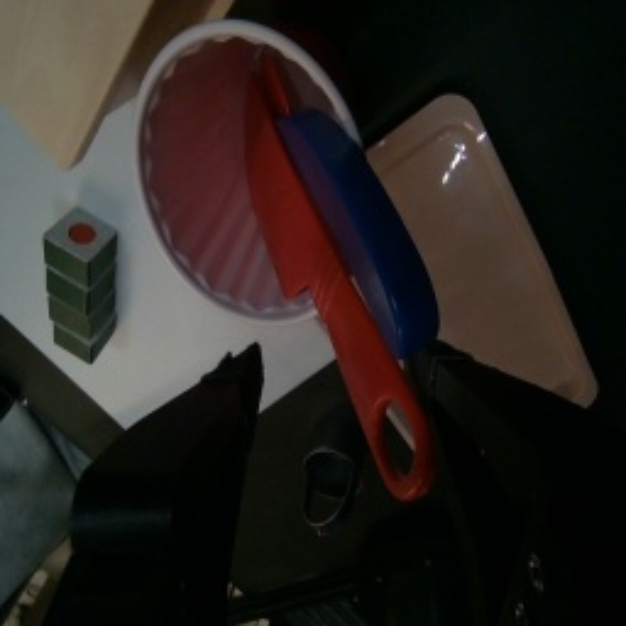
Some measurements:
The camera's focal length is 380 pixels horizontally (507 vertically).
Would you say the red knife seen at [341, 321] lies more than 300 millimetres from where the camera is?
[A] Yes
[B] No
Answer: [B] No
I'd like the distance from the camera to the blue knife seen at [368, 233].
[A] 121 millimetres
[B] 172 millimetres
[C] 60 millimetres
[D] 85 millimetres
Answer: [A] 121 millimetres
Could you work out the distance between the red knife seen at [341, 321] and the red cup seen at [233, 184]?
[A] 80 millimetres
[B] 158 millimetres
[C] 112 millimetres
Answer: [C] 112 millimetres
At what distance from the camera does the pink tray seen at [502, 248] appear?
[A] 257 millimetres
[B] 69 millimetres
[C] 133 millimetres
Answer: [A] 257 millimetres
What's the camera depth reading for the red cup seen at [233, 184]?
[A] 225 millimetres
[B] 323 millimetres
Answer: [A] 225 millimetres
